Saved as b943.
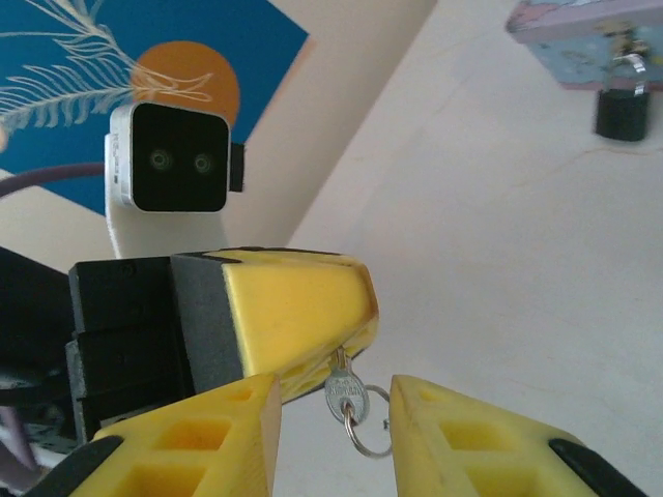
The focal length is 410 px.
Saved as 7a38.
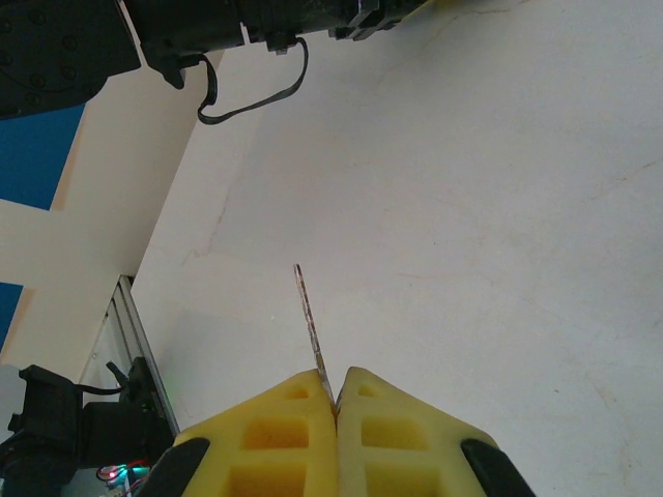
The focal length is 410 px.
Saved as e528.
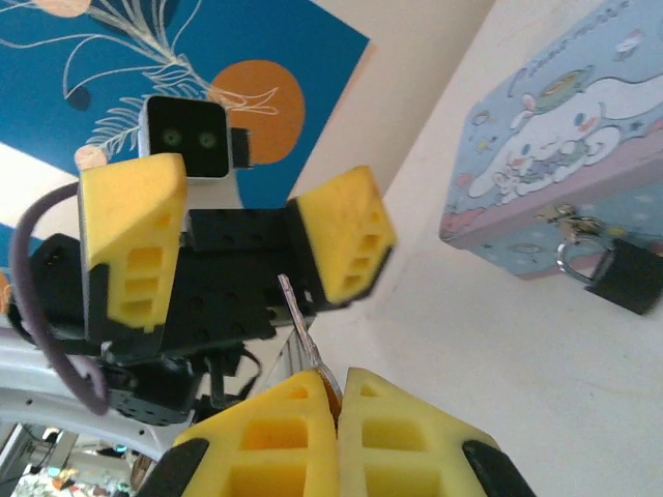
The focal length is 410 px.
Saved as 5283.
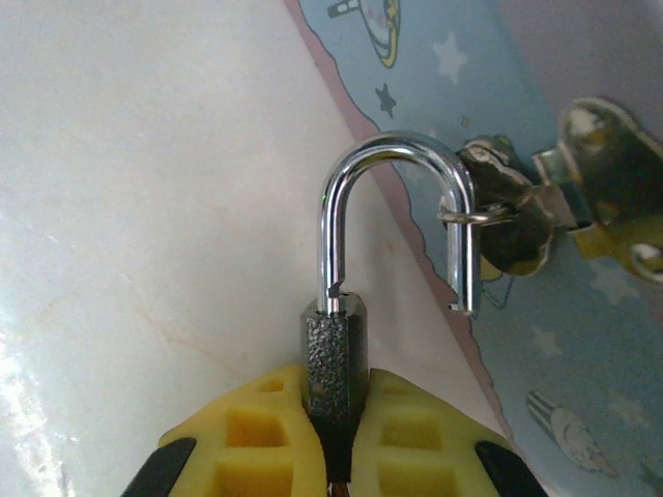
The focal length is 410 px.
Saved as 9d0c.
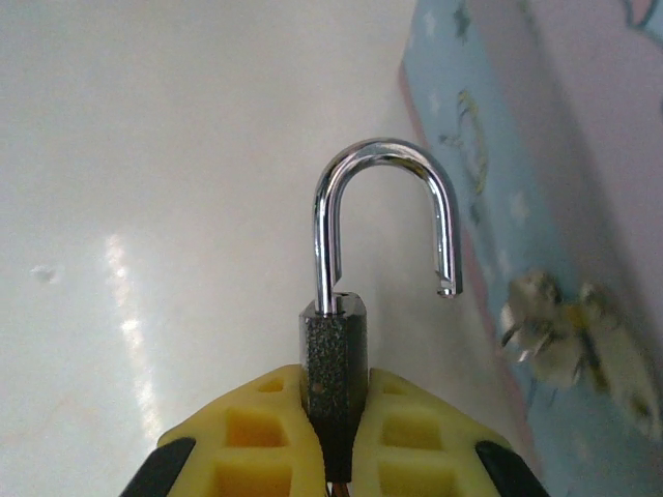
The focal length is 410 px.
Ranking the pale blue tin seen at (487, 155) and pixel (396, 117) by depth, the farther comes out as pixel (396, 117).
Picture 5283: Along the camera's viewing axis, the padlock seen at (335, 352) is seven centimetres out.
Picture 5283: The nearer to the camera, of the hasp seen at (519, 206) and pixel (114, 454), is the hasp seen at (519, 206).
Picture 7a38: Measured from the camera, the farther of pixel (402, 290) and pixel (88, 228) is pixel (88, 228).
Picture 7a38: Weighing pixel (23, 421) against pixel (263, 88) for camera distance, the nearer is pixel (23, 421).
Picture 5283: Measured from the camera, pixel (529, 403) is ten centimetres away.
